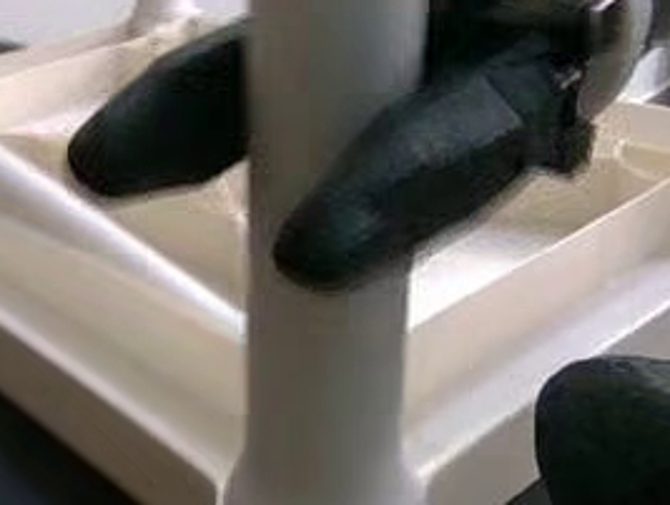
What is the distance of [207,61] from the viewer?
210 mm

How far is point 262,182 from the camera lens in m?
0.201

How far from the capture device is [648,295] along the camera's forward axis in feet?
1.407

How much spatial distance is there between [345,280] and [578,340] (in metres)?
0.243

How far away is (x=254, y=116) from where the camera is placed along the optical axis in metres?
0.199

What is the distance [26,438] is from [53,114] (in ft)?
1.058

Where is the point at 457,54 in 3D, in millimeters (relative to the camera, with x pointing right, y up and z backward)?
(24, 40, -218)

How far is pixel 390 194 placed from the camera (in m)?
0.177

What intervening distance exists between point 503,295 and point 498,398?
3.7 centimetres

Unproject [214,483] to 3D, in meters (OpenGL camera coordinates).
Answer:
(-0.032, -0.061, -0.266)

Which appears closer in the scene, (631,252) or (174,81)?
(174,81)

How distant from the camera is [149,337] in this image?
0.343 meters

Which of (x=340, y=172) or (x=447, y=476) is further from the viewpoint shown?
(x=447, y=476)

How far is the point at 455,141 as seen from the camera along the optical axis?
0.188 metres

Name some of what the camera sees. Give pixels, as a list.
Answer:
- loose leg [1, 169]

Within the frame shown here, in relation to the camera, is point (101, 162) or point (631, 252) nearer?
point (101, 162)

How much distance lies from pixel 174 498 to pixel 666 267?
0.254m

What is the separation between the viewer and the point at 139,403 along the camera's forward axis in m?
0.325
